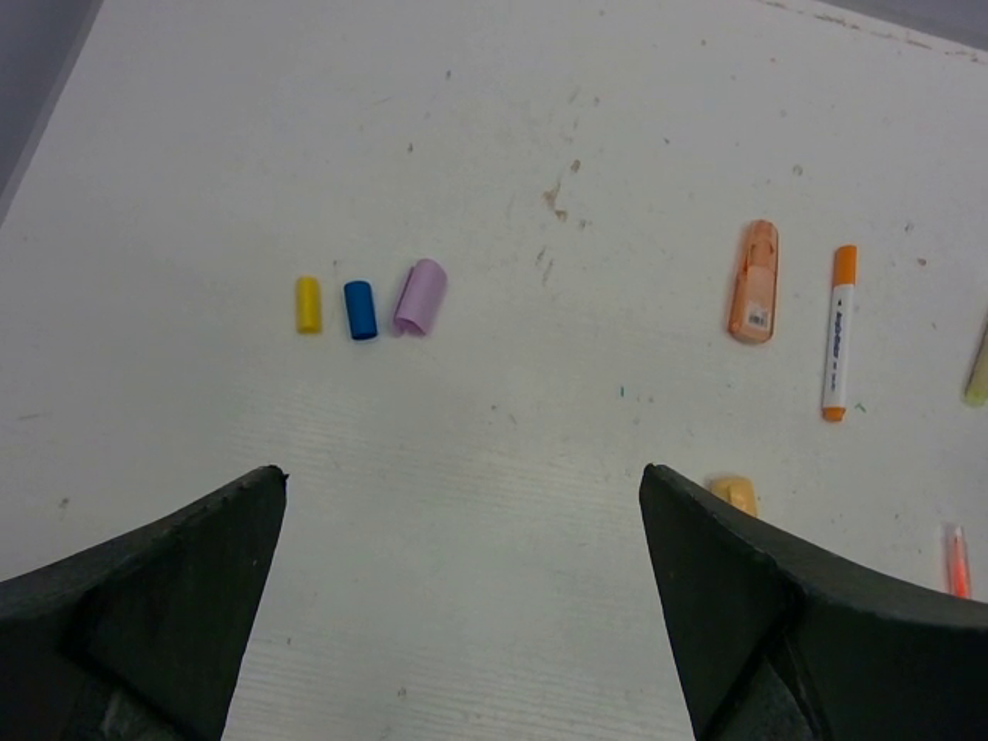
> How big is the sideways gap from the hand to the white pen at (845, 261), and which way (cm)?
right: 23.9 centimetres
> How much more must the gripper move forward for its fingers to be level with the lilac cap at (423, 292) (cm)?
17.7 centimetres
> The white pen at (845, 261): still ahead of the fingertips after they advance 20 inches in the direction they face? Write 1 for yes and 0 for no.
0
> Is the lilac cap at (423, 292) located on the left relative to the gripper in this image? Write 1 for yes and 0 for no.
1
